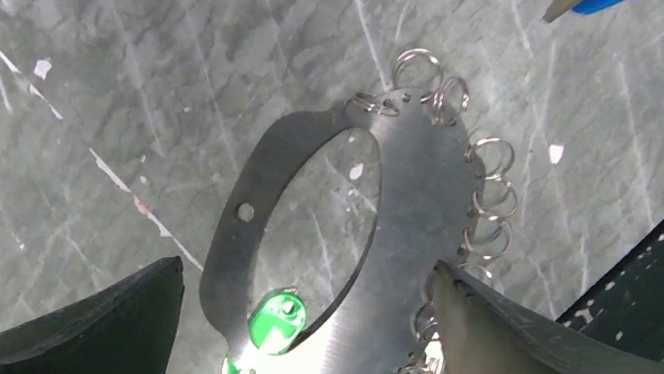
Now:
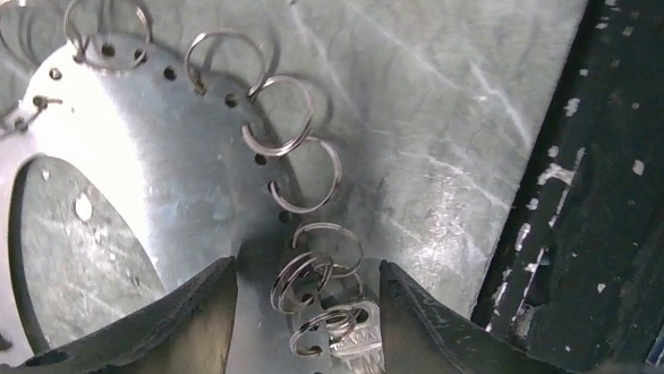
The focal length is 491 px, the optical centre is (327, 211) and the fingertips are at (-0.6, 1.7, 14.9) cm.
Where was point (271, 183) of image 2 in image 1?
[466, 229]
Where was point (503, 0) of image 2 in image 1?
[611, 216]
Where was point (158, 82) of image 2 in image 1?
[450, 140]
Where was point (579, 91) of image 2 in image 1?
[616, 280]
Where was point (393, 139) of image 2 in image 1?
[529, 247]
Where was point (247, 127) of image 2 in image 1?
[476, 192]
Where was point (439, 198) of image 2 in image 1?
[529, 291]
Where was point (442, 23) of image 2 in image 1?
[582, 207]
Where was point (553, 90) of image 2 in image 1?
[606, 272]
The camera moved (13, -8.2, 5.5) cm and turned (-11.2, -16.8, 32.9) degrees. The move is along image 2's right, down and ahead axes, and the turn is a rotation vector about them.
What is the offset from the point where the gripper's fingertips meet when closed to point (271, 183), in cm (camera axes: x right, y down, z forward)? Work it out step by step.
In image 1: (466, 229)
Lens distortion: small
Corrected for the turn = (466, 229) rotated by (11.2, 16.8, -32.9) degrees = (595, -5)
Shift in x = 595 − 271 = 324 px
Pixels from centre = 595 − 327 = 268 px
Depth = (focal length × move right − pixels from centre × move ahead) ÷ shift = (491 × 13 − 268 × 5.5) ÷ 324 = (6383 − 1474) ÷ 324 = 4909 ÷ 324 = 15.2 cm
Right of the camera = (x − centre x) × depth ÷ focal length = (271 − 327) × 15.2 ÷ 491 = -1.7 cm
Down from the camera = (y − centre y) × depth ÷ focal length = (183 − 211) × 15.2 ÷ 491 = -0.9 cm
Offset = (right, down, depth) − fingertips = (-1.7, -0.9, 15.2) − (-0.6, 1.7, 14.9) = (-1.1, -2.6, 0.3) cm
Between the fingers? no
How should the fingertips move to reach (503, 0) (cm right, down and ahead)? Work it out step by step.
In image 1: (611, 216)
Lens distortion: small
Corrected for the turn = (611, 216) rotated by (11.2, 16.8, -32.9) degrees = (774, -145)
Shift in x = 774 − 503 = 271 px
Pixels from centre = 774 − 327 = 447 px
Depth = (focal length × move right − pixels from centre × move ahead) ÷ shift = (491 × 13 − 447 × 5.5) ÷ 271 = (6383 − 2458.5) ÷ 271 = 3924.5 ÷ 271 = 14.5 cm
Right of the camera = (x − centre x) × depth ÷ focal length = (503 − 327) × 14.5 ÷ 491 = 5.2 cm
Down from the camera = (y − centre y) × depth ÷ focal length = (0 − 211) × 14.5 ÷ 491 = -6.2 cm
Offset = (right, down, depth) − fingertips = (5.2, -6.2, 14.5) − (-0.6, 1.7, 14.9) = (5.8, -7.9, -0.4) cm
Between the fingers? no
